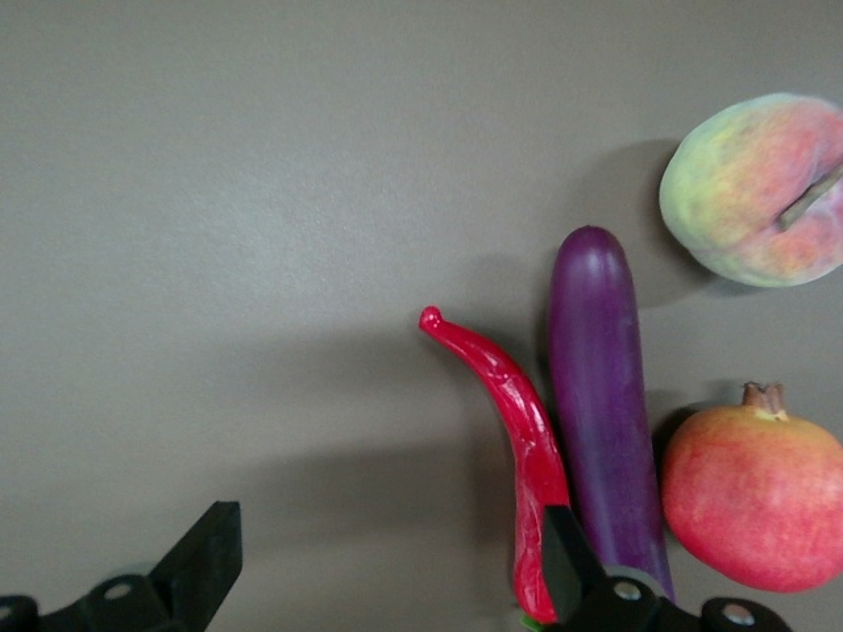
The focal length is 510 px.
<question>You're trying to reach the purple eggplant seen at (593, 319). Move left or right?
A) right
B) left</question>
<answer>A</answer>
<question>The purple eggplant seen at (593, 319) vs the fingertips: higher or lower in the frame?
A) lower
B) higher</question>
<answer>B</answer>
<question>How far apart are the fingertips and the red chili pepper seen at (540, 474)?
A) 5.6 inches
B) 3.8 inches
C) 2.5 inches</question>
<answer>B</answer>
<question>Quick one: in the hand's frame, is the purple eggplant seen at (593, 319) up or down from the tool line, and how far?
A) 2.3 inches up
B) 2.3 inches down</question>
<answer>A</answer>
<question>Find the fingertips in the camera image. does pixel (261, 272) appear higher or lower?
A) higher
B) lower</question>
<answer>A</answer>
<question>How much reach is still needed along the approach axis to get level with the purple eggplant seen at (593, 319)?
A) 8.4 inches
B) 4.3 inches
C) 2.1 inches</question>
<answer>C</answer>
